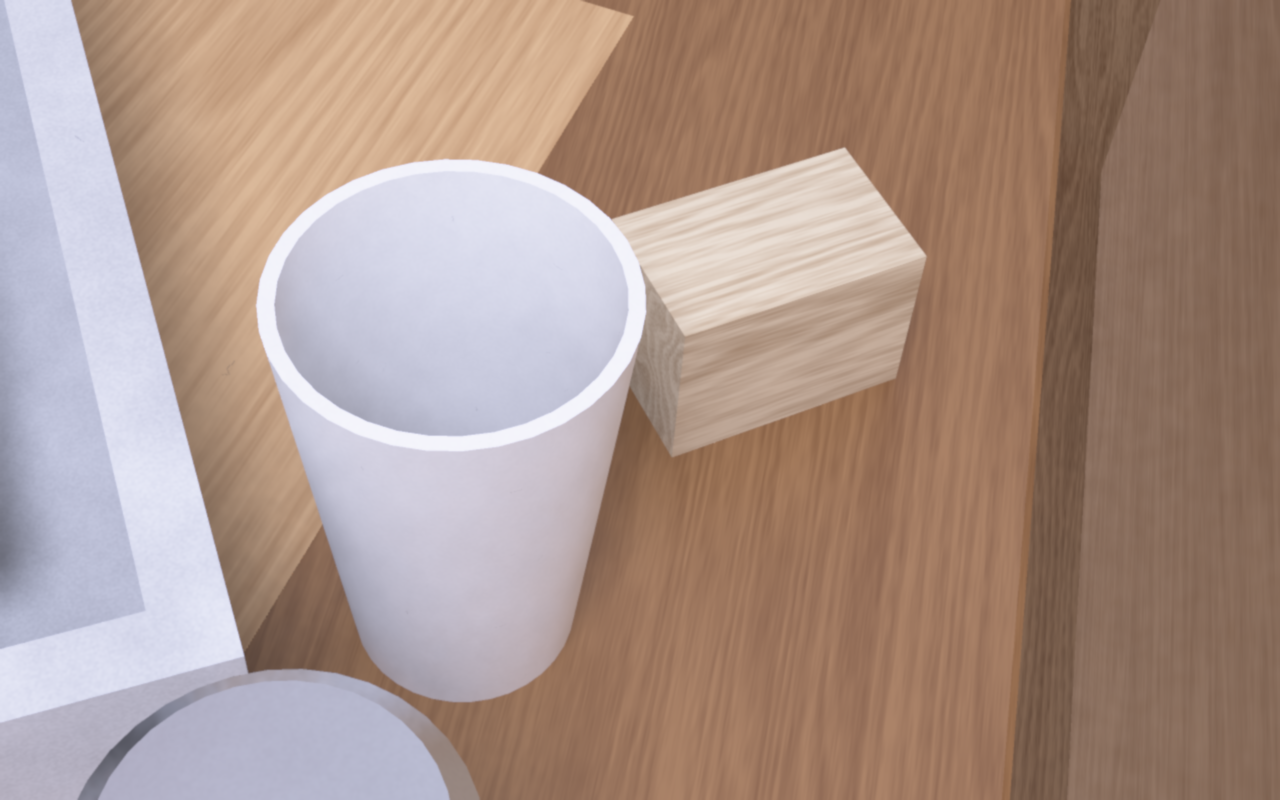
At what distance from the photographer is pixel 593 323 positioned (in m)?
0.355

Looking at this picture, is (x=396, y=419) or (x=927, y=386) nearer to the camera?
(x=396, y=419)

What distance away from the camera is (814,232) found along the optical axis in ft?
1.389

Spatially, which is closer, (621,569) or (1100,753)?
(621,569)

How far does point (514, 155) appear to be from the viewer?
495 mm

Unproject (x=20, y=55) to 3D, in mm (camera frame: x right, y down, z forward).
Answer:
(-133, -74, 400)

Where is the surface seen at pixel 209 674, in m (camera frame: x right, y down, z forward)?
(-0.072, 0.046, 0.313)

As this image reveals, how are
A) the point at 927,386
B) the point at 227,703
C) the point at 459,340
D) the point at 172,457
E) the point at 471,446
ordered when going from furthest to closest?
the point at 927,386, the point at 459,340, the point at 172,457, the point at 471,446, the point at 227,703

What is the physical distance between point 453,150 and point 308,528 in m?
0.125

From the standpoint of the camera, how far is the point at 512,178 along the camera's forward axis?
13.66 inches

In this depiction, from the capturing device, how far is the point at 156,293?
45.9 cm

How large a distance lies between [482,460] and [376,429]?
0.018 meters

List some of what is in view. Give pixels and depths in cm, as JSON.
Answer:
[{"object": "block", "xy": [768, 298], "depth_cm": 41.0}]

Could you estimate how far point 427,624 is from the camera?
36.3cm

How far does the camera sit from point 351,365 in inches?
14.48

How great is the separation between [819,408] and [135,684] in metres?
0.194

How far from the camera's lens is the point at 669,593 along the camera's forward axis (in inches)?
16.26

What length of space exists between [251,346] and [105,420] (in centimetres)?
11.0
